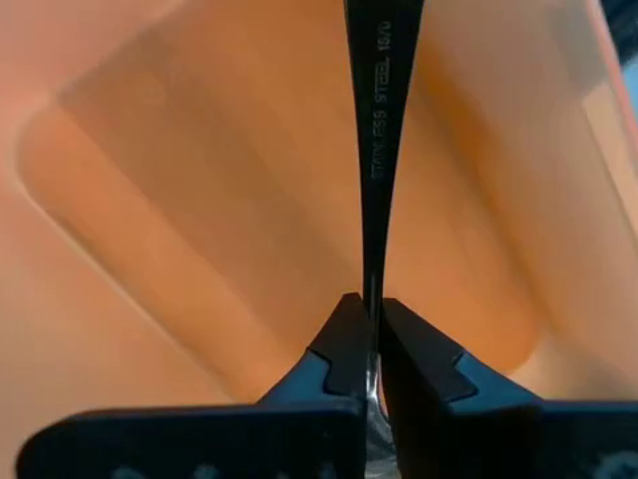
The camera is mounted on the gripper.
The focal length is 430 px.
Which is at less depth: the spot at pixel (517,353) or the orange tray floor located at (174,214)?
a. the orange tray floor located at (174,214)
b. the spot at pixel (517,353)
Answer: a.
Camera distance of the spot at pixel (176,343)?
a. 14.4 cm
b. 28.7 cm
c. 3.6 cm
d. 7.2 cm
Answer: a.
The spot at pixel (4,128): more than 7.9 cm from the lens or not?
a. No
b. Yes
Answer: b.
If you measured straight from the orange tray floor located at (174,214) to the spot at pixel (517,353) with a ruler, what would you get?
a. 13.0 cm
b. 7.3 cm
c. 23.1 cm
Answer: a.
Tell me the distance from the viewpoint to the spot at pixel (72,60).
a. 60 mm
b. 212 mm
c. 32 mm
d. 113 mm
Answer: d.
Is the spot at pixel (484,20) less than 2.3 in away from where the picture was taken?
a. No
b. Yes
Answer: a.
